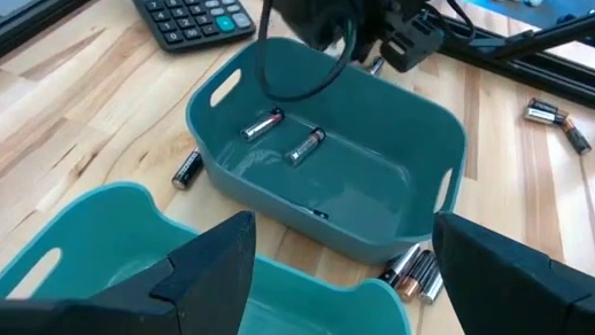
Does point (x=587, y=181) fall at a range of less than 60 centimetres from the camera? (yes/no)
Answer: yes
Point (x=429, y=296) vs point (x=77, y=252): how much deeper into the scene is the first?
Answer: approx. 6.8 centimetres
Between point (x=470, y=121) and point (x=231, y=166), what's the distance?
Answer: approx. 29.0 centimetres
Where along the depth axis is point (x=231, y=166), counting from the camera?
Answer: approx. 33.5 centimetres
